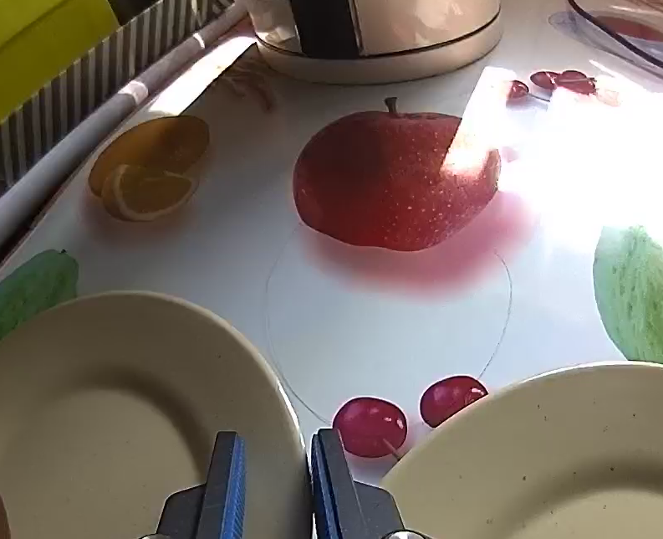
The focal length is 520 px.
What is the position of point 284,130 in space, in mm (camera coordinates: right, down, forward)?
(-20, -63, 227)

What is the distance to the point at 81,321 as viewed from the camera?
15.7cm

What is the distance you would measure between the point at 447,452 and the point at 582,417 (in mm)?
36

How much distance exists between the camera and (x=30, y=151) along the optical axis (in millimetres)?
265

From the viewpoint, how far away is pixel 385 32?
21.9 cm

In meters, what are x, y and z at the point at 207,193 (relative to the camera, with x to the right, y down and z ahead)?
(-0.051, -0.032, 0.210)

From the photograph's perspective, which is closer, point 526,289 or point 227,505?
point 227,505

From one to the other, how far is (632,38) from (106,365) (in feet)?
1.036

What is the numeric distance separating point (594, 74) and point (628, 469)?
196 mm

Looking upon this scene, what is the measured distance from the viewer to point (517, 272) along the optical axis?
0.527 feet

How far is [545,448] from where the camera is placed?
11.2 cm

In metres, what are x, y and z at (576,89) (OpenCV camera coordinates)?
(0.119, -0.087, 0.216)

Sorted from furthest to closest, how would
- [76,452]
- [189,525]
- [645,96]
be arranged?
[645,96], [76,452], [189,525]

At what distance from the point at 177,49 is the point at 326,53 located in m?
0.158

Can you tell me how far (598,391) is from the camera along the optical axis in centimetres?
11.5

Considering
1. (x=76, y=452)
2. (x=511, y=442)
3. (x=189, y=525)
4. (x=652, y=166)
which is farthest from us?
(x=652, y=166)

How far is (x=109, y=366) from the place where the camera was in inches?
5.93

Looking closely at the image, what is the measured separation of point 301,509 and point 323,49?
0.201 meters

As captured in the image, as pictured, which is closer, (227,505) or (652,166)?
(227,505)

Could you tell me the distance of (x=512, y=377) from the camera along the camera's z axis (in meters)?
0.139

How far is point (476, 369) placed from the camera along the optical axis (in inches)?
5.62

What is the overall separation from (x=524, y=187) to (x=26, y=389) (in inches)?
7.65

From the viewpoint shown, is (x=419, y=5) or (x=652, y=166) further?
(x=419, y=5)
